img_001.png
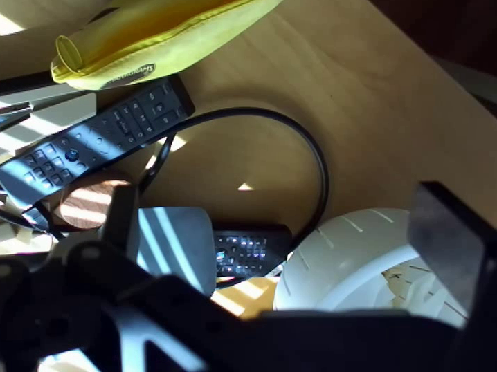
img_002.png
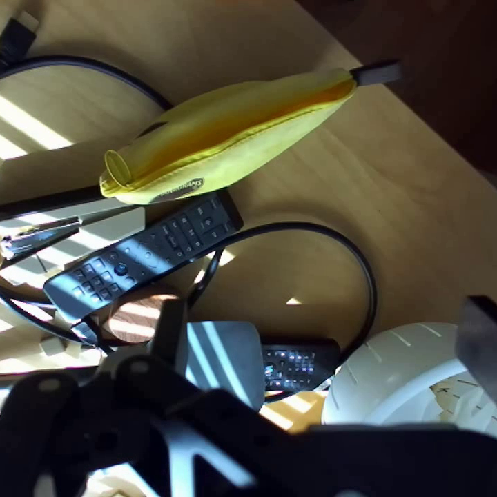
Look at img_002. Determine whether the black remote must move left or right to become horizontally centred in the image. Right
